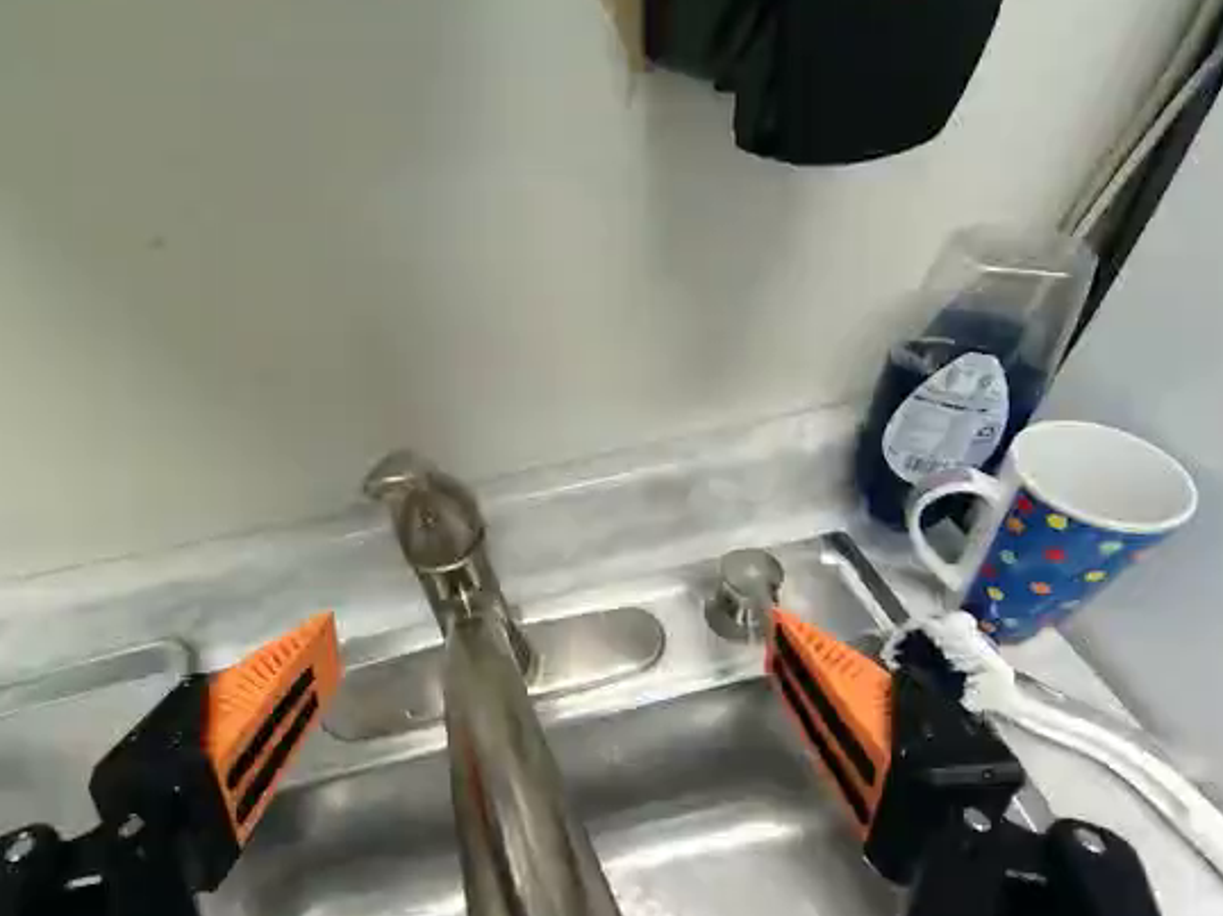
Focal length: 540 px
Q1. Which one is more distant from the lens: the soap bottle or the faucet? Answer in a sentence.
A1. The soap bottle is deeper.

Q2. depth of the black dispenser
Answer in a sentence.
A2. The black dispenser sits about 18.3 cm away.

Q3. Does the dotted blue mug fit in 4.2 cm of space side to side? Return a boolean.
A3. false

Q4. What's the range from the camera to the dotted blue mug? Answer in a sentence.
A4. The depth is 30.0 cm.

